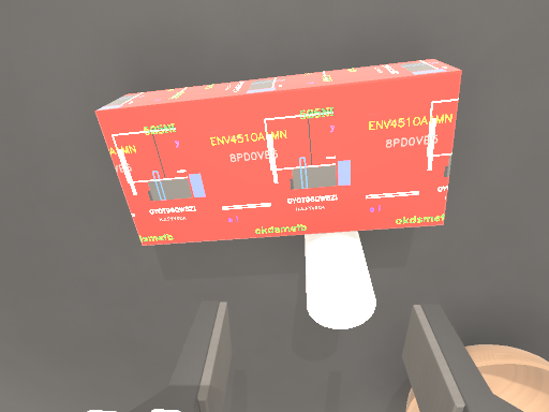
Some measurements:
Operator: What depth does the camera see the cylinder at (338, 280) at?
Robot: 16.1 centimeters
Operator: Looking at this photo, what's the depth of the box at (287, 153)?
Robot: 16.5 centimeters
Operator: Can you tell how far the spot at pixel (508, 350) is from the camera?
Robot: 23.4 centimeters
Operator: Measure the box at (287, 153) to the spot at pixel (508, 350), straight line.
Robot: 19.7 centimeters
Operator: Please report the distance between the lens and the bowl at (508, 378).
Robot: 27.5 centimeters
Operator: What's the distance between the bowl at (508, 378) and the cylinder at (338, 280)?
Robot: 21.0 centimeters
